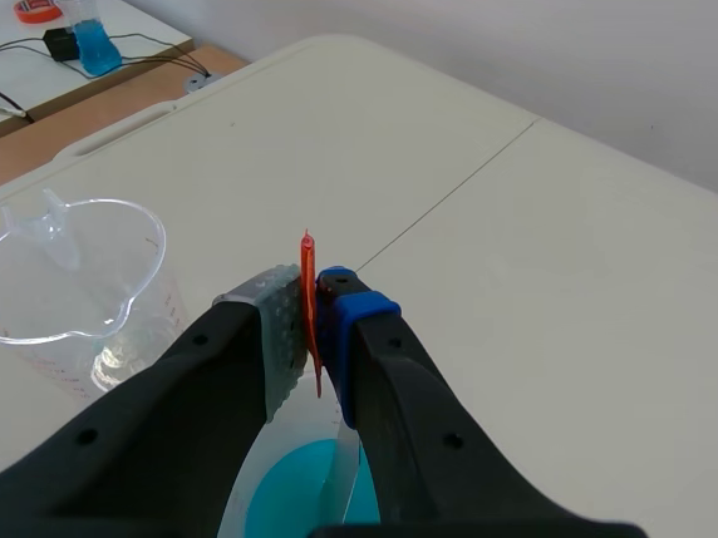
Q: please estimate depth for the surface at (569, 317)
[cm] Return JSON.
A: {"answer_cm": 32.5}
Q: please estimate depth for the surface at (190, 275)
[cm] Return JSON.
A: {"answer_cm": 34.7}
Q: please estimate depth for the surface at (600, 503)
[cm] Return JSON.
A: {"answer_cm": 25.3}
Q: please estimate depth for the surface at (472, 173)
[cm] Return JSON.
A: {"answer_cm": 41.4}
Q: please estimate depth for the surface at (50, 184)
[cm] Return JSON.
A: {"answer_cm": 39.5}
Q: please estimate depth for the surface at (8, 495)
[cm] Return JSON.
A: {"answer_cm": 5.3}
